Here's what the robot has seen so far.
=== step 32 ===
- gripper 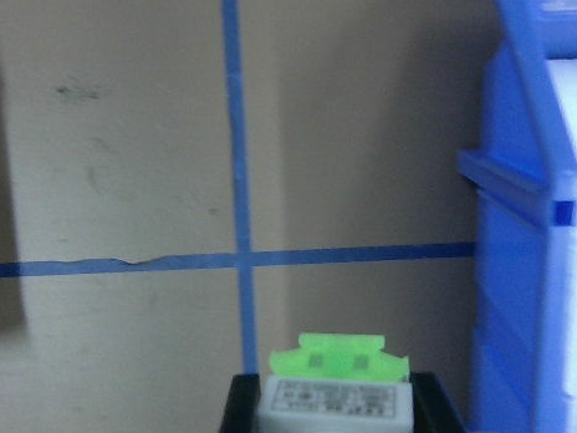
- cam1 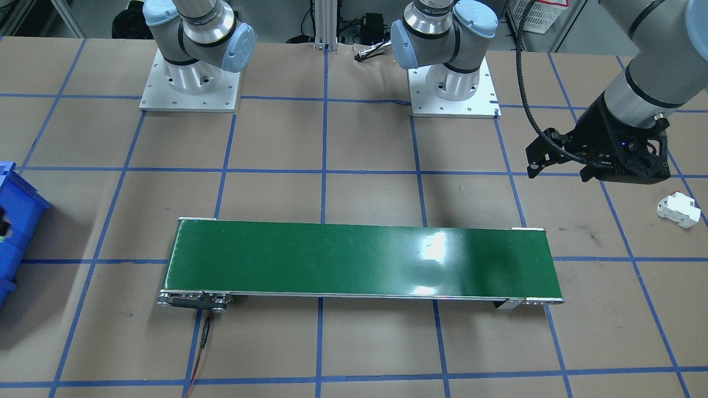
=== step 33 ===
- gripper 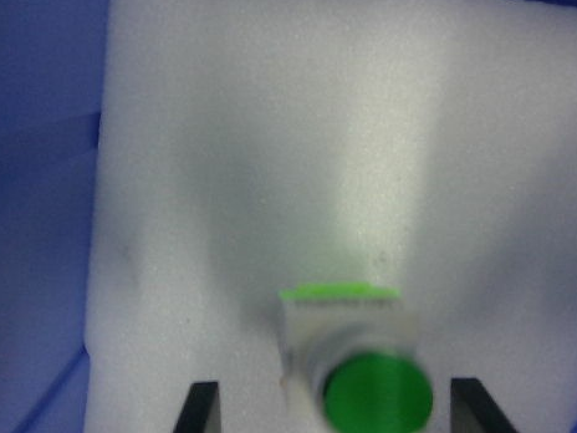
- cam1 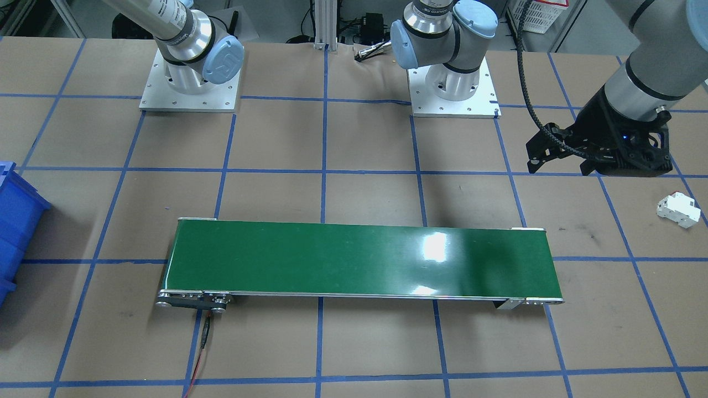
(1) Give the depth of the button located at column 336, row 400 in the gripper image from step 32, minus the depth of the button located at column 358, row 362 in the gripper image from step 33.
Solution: -2.8 cm.
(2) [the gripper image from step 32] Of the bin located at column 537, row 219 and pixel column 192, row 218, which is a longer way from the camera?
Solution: Pixel column 192, row 218.
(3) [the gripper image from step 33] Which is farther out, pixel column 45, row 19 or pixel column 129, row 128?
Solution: Pixel column 129, row 128.
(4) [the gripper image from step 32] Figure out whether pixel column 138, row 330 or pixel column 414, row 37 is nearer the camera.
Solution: Pixel column 414, row 37.
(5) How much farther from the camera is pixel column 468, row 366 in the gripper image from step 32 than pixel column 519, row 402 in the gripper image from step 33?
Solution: 16.4 cm.
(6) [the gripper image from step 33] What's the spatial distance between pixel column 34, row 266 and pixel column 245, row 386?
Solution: Approximately 9.6 cm.
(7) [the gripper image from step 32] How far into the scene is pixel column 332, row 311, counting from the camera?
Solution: Approximately 38.1 cm.
